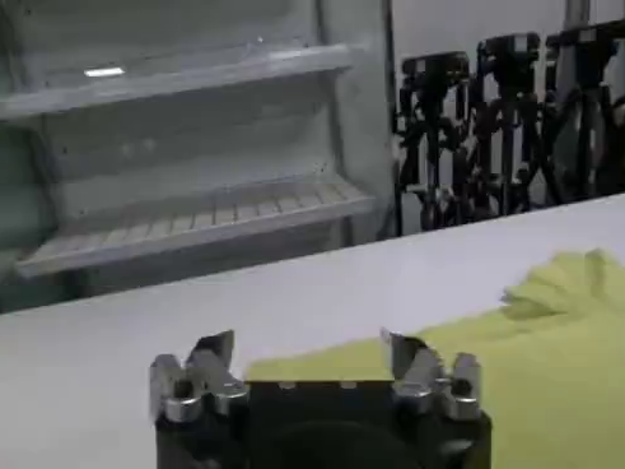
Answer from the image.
Is the spot at pixel (64, 21) farther from the camera than the spot at pixel (42, 441), or is it the other way around?
the spot at pixel (64, 21)

If I'm looking through this camera, how far away is the spot @ (588, 344) in centimeters?
36.6 centimetres

I want the one farther from the camera, the spot at pixel (139, 151) or the spot at pixel (102, 352).
the spot at pixel (139, 151)

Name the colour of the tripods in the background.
Black.

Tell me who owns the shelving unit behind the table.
I can't tell who owns the shelving unit from this photo.

Let me know the depth of the spot at pixel (462, 73). Report lengths in centimeters.
109.0 centimetres

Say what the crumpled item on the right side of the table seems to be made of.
It seems to be made of soft fabric.

